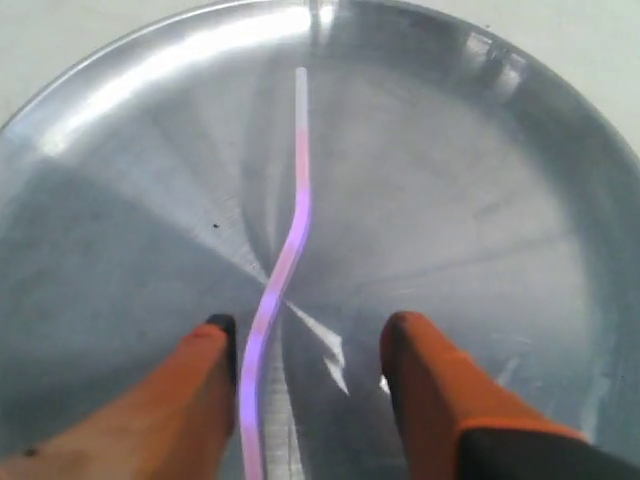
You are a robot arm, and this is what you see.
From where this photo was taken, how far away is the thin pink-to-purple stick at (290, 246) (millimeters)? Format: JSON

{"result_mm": 177}

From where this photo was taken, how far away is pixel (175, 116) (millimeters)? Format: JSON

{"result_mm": 200}

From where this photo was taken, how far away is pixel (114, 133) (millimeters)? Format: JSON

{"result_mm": 199}

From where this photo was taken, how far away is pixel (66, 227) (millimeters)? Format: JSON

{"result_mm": 187}

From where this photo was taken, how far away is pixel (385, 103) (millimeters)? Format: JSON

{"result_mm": 194}

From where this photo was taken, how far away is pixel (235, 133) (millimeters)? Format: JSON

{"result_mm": 195}

